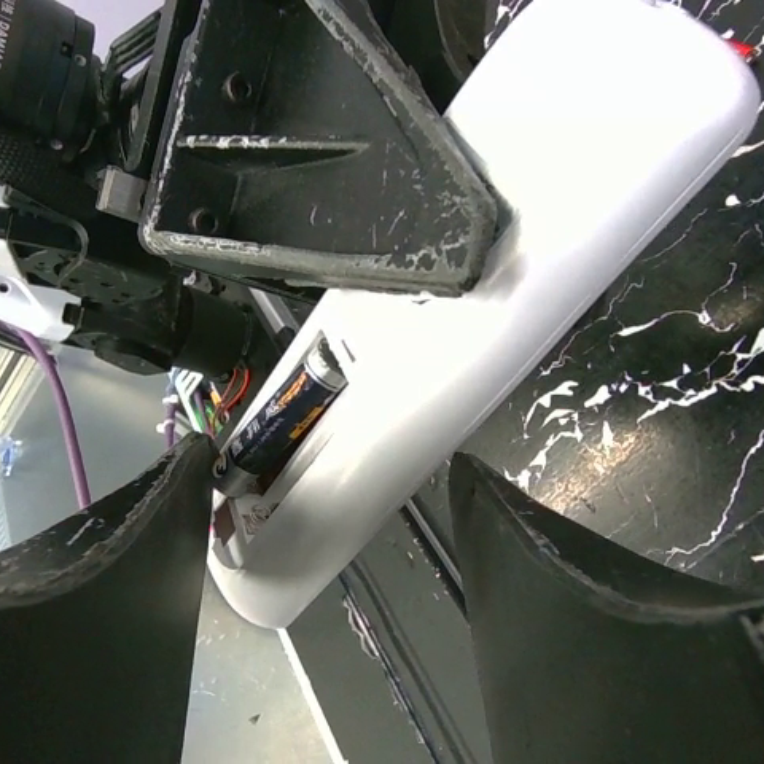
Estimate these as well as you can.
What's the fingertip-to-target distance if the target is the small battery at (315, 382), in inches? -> Estimated at 1.3in.
